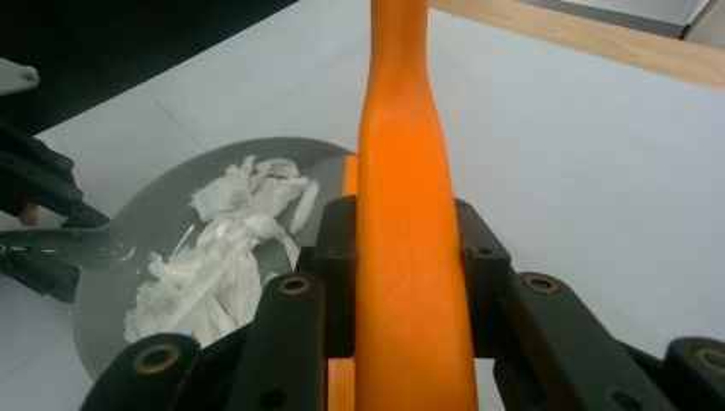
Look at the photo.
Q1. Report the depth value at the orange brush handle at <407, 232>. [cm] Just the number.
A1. 8.4

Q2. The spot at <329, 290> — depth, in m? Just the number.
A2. 0.079

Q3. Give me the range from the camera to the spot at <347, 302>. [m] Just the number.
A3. 0.080

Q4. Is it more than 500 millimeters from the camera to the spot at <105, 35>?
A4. yes

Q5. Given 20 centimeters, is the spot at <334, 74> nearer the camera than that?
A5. no

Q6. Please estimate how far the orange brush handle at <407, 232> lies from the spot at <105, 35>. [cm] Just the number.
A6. 94.5

